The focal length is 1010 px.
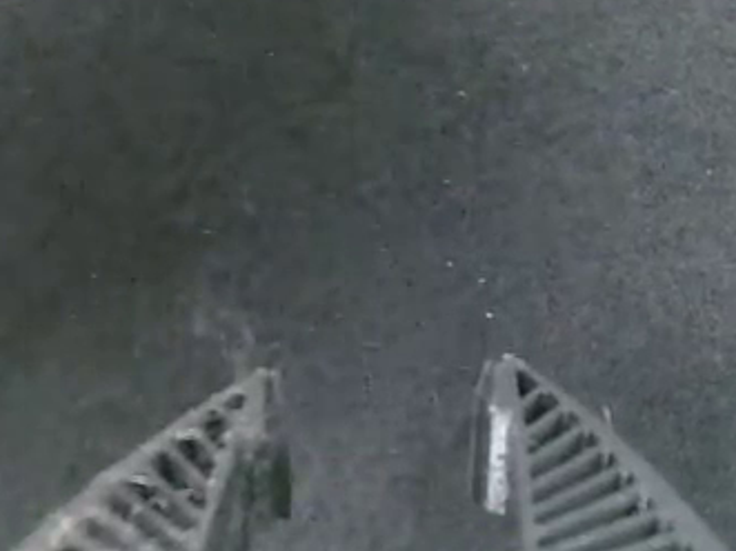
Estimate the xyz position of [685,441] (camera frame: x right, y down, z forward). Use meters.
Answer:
(0.055, 0.029, 0.175)

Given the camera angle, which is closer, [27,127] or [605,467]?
[605,467]

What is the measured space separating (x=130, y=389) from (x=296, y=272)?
37mm

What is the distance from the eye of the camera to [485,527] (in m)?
0.171

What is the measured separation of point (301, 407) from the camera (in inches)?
7.02

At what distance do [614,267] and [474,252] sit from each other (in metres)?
0.026

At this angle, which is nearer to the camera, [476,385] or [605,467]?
[605,467]

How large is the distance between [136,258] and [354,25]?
0.214ft

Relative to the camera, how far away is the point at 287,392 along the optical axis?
18.0 cm

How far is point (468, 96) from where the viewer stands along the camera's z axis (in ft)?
0.655

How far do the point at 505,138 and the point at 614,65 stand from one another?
28 mm

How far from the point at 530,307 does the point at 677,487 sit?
0.040m

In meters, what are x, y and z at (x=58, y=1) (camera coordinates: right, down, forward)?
(-0.064, -0.057, 0.210)

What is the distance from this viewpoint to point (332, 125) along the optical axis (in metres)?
0.198

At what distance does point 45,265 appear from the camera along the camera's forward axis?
189mm

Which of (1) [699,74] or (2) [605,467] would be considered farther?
(1) [699,74]

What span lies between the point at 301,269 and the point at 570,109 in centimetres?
6.2

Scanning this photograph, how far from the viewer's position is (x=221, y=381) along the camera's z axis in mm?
180

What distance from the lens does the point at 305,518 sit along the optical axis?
172 millimetres

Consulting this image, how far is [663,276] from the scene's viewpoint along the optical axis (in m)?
0.185

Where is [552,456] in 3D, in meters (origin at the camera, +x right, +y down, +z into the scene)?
(0.022, 0.021, 0.120)
